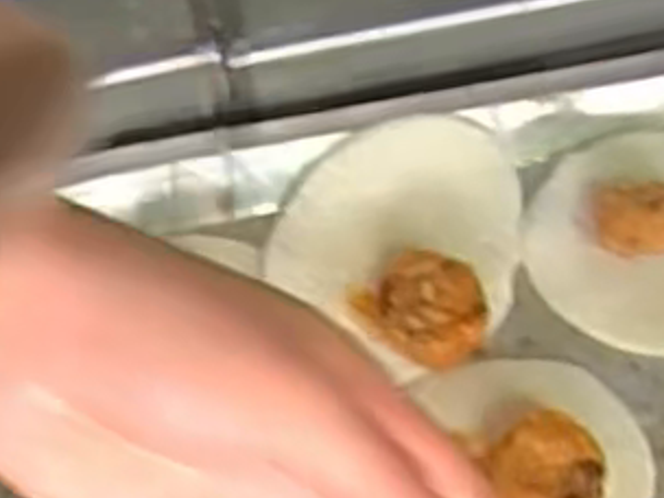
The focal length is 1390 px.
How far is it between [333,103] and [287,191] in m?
0.041

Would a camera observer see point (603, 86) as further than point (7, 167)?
Yes

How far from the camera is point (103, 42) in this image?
19.86 inches

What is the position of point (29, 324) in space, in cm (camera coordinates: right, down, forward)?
(-5.8, 1.5, 26.9)

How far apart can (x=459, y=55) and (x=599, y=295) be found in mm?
106

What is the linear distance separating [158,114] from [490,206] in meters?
0.129

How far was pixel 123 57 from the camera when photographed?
19.87 inches

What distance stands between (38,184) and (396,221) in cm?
26.5

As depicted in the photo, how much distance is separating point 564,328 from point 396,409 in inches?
8.88

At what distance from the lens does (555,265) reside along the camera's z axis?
1.691 ft

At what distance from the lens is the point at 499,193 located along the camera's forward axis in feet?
1.713

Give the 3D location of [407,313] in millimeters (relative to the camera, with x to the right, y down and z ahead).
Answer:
(26, 22, 485)

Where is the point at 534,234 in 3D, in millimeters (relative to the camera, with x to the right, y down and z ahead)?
(75, -5, 520)

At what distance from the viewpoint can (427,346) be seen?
0.483 m

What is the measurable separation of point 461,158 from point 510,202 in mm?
24

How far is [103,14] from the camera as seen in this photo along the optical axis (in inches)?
20.11

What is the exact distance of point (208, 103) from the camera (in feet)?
1.717

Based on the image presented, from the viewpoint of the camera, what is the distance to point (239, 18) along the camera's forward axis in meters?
0.521

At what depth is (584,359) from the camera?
0.503 m
